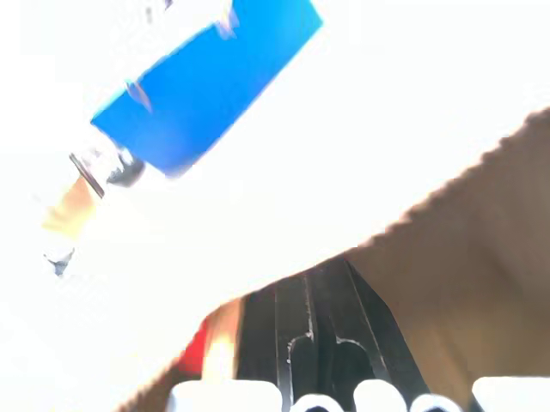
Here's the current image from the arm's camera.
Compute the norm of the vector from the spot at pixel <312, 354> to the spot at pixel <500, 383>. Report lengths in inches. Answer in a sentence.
A straight line from the spot at pixel <312, 354> to the spot at pixel <500, 383> would be 1.1 in long.
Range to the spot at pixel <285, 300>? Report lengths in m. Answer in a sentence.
The distance from the camera to the spot at pixel <285, 300> is 0.065 m.
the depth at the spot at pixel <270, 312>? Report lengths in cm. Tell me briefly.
The spot at pixel <270, 312> sits 6.3 cm from the camera.
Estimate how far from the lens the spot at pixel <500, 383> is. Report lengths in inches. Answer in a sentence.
The spot at pixel <500, 383> lies at roughly 1.8 in from the camera.
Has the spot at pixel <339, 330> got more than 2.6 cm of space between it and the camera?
yes
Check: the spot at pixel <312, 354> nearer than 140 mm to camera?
yes
